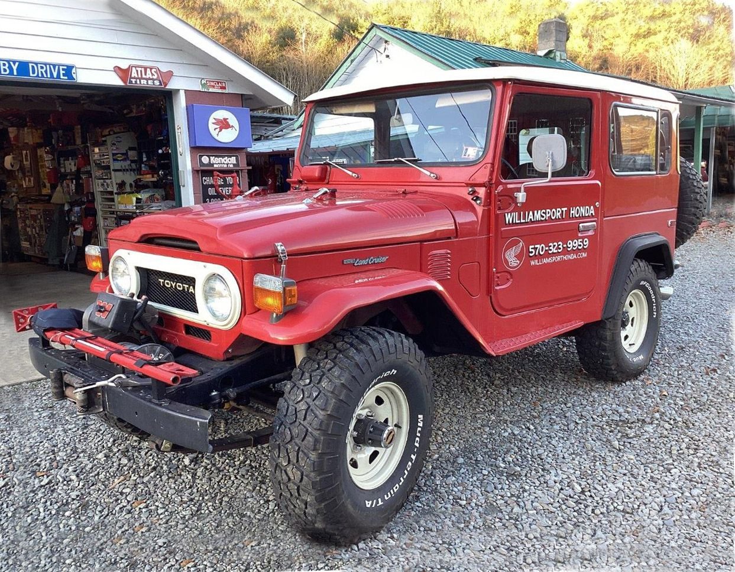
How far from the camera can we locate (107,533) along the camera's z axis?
9.36ft

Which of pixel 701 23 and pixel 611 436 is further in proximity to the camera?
pixel 701 23

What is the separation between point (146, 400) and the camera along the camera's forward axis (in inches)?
99.4

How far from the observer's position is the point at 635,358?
15.4ft

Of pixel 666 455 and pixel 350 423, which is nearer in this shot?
pixel 350 423

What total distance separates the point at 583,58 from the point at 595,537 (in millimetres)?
31950

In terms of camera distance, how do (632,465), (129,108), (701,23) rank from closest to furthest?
(632,465) → (129,108) → (701,23)

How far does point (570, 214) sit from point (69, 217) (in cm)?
920

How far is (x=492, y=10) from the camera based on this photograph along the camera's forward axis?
28.3 metres

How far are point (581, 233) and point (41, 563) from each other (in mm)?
3491

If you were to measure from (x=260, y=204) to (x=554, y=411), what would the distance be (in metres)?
2.44

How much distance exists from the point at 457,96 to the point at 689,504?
98.5 inches

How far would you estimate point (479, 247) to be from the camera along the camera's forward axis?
133 inches

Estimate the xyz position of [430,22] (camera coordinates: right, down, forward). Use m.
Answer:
(2.85, -11.88, 27.39)

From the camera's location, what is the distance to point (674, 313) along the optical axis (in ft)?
22.0

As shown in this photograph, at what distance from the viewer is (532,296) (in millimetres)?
3734

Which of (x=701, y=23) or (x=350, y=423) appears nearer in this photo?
(x=350, y=423)

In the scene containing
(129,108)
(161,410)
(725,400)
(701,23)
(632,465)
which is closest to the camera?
(161,410)

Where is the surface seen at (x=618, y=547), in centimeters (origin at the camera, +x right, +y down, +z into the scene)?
(112, 117, 271)

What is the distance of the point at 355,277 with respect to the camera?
9.31 feet

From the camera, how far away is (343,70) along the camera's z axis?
12852 millimetres

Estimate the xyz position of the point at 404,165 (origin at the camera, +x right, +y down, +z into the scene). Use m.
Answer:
(0.23, -0.74, 3.71)

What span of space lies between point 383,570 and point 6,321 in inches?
233
